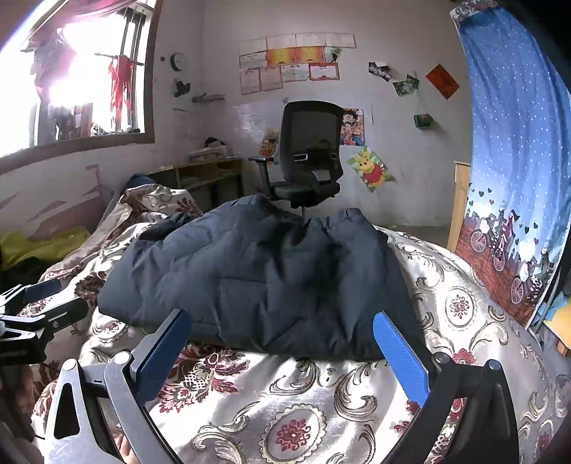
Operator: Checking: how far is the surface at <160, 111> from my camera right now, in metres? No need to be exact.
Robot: 1.23 m.
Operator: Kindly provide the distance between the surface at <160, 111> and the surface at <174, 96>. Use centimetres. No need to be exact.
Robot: 26 cm.
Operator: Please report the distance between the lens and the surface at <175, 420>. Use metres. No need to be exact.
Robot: 0.18 m.
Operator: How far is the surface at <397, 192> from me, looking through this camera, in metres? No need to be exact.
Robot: 1.85 m.
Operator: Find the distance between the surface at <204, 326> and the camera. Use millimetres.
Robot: 256 mm.
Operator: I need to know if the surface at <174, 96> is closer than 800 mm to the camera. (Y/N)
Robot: N.
